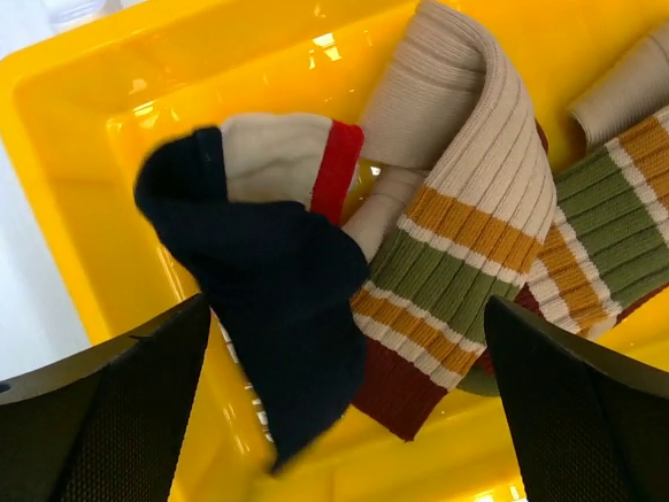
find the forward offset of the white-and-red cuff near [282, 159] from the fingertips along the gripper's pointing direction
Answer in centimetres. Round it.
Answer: The gripper's remaining advance to be level with the white-and-red cuff near [282, 159] is 9 centimetres.
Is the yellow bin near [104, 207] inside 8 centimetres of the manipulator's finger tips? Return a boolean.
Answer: false
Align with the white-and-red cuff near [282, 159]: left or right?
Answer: For alignment with the white-and-red cuff near [282, 159], the direction of travel is left.
